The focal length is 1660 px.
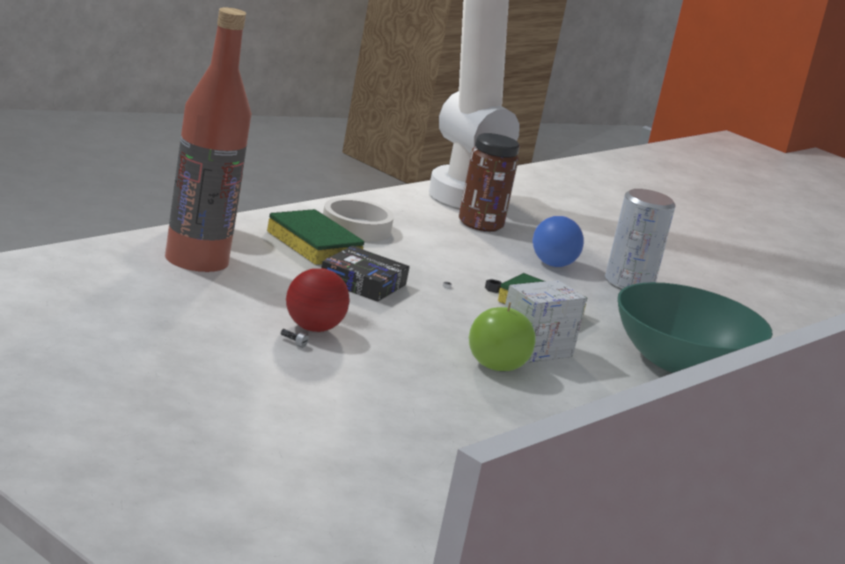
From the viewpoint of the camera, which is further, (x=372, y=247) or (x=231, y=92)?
(x=372, y=247)

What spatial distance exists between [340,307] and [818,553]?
0.58 meters

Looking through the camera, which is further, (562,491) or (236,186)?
(236,186)

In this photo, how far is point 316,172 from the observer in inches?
190.11

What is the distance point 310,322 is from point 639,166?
101.3cm

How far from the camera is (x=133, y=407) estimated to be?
62.43 inches

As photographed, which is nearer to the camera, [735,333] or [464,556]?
[464,556]

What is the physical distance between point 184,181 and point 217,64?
0.461ft

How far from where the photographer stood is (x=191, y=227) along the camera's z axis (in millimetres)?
1906

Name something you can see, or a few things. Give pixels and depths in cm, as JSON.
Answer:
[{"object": "bowl", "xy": [687, 323], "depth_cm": 199.7}, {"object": "nut", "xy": [493, 285], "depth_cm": 203.3}]

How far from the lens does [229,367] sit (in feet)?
5.59

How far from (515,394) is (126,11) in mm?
3392

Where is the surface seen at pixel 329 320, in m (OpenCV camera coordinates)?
(-0.101, 0.042, 1.798)

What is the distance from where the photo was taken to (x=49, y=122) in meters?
4.80

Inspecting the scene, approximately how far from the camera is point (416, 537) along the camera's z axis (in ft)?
4.79

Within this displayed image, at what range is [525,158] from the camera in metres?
5.21

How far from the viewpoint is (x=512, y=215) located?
2323 millimetres

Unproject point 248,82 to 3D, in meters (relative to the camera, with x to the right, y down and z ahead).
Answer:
(-0.543, -0.623, 5.176)
